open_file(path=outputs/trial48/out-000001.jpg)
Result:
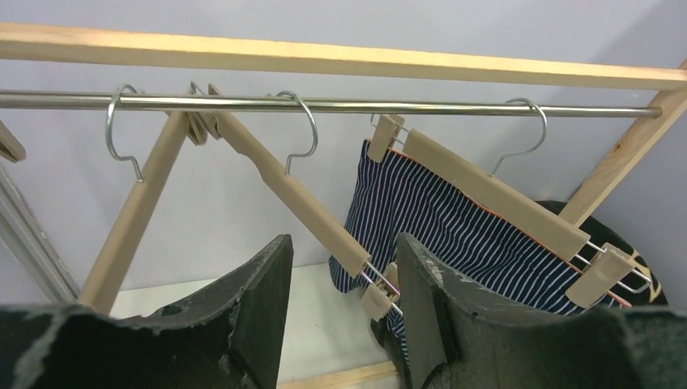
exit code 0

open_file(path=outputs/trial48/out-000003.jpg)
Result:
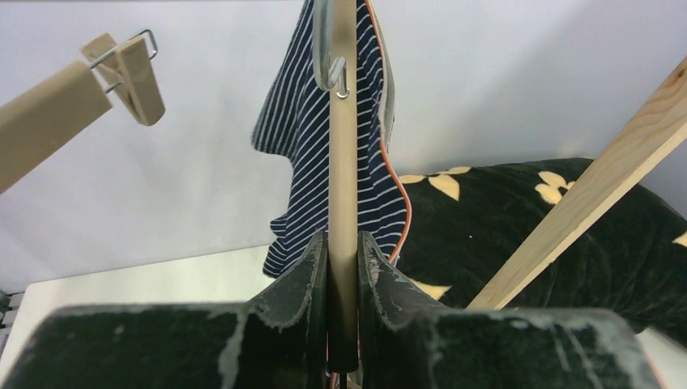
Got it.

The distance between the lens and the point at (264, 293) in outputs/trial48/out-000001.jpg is 10 cm.
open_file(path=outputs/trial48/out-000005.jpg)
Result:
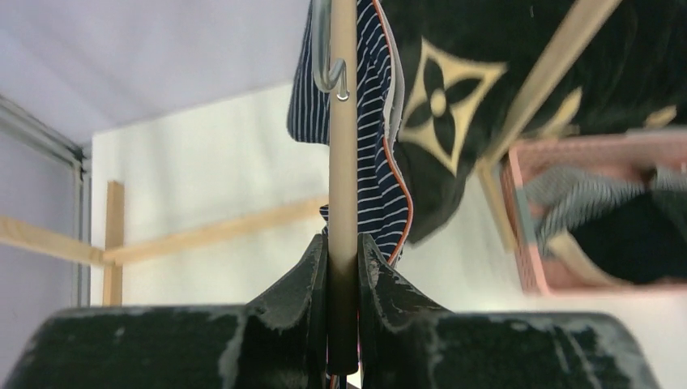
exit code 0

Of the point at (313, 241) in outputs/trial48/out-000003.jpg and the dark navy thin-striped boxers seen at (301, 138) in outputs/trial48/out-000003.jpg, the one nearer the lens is the point at (313, 241) in outputs/trial48/out-000003.jpg.
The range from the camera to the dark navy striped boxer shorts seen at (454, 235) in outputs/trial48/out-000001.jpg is 37 cm.
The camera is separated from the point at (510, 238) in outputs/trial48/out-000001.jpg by 33 cm.
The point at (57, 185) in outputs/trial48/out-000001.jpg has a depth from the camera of 51 cm.
